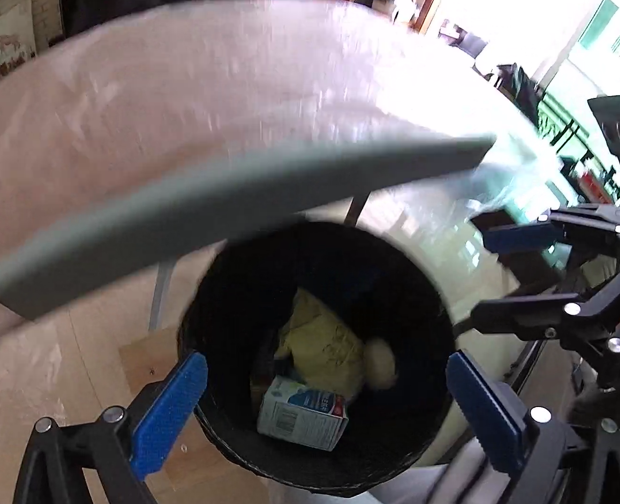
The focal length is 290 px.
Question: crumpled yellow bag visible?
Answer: yes

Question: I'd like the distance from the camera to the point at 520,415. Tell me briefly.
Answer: Roughly 5.7 cm from the viewpoint.

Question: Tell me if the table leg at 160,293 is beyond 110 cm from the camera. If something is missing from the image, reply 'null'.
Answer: no

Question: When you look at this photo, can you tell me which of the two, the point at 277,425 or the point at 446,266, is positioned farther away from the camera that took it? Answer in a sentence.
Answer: The more distant is the point at 446,266.

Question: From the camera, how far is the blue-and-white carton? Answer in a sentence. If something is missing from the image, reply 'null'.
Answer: The depth is 23.9 cm.

